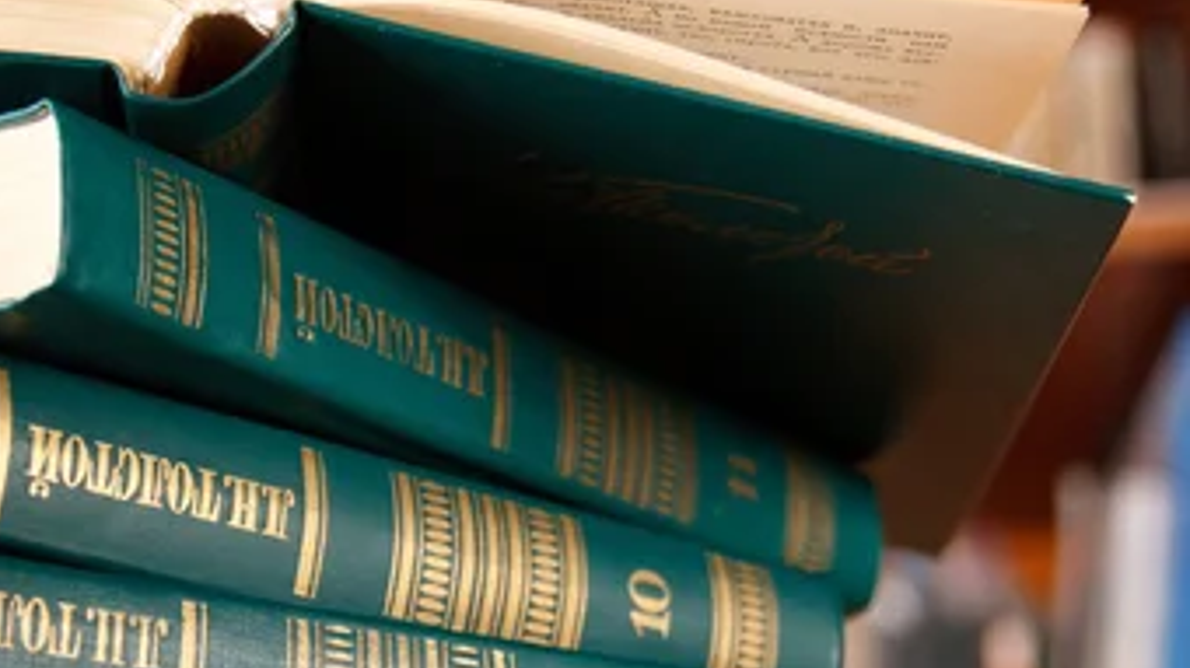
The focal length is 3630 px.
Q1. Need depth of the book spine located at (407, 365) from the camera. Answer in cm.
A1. 74.3 centimetres

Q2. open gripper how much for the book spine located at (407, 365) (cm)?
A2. 3.5 centimetres

